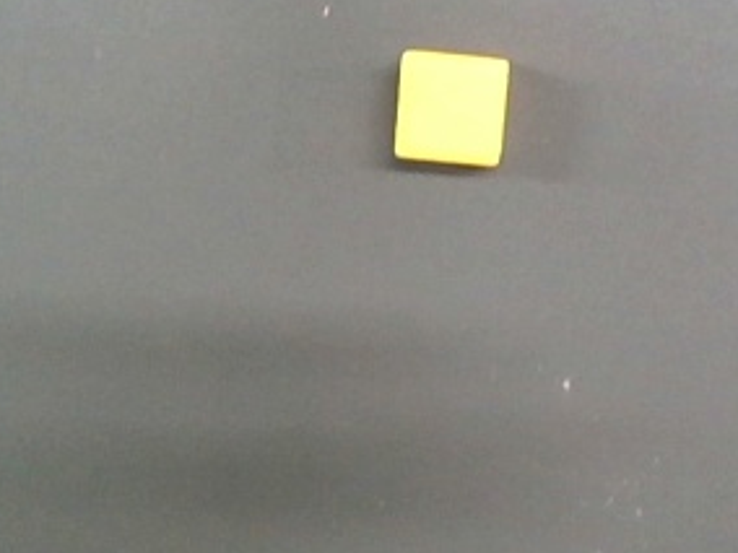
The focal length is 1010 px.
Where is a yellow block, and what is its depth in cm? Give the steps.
Pixel: (450, 112)
Opposite edges: (400, 104), (506, 114)
Span in the image = √((506 - 400)² + (114 - 104)²) = 106 px
Actual span ≈ 5.0 cm
Depth = focal length × actual span / span in the image = 1010 × 5.0 / 106 = 47.6 cm
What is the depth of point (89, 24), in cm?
51.7
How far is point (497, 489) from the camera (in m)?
0.563
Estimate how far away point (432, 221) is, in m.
0.534
